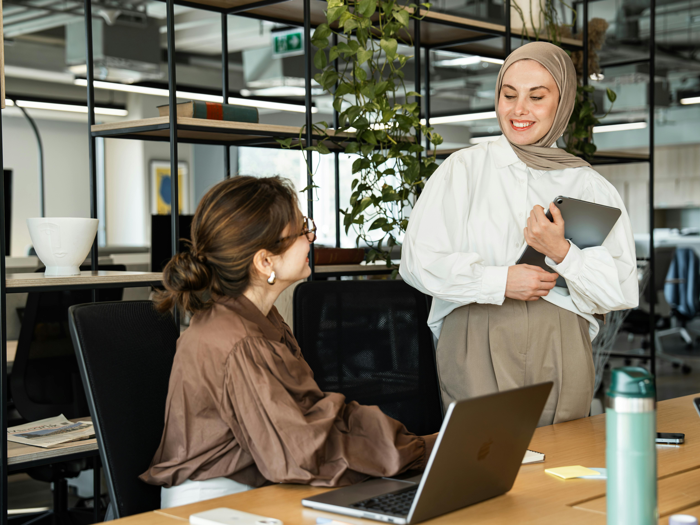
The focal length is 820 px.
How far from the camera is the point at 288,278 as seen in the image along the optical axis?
1.44m

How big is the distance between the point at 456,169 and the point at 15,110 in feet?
32.0

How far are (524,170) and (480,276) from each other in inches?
11.9

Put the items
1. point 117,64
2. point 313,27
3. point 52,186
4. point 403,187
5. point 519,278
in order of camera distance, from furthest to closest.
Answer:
point 52,186 → point 117,64 → point 313,27 → point 403,187 → point 519,278

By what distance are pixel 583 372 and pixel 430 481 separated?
87cm

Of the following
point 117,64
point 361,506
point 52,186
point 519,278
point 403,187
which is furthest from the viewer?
point 52,186

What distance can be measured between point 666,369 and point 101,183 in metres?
7.42

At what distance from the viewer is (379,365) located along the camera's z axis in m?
1.83

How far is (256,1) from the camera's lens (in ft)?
9.45

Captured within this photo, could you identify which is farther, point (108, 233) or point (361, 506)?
point (108, 233)

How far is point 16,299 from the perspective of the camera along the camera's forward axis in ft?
12.5

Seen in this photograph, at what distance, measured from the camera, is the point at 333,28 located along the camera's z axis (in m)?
3.11

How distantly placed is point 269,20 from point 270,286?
202cm

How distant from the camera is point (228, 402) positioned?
1.26 meters

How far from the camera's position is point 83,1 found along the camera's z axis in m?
5.75

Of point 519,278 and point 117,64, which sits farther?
point 117,64

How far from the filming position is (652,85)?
154 inches

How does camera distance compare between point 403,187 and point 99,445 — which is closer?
point 99,445

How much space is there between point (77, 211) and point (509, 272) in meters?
10.00

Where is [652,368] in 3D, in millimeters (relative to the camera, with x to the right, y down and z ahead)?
(1464, 513, 3933)

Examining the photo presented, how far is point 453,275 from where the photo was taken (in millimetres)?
1706

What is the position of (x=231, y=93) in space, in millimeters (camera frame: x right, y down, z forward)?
(-1262, -1809, 8775)

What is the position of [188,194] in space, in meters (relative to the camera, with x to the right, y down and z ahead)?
(-2.32, -0.97, 11.81)
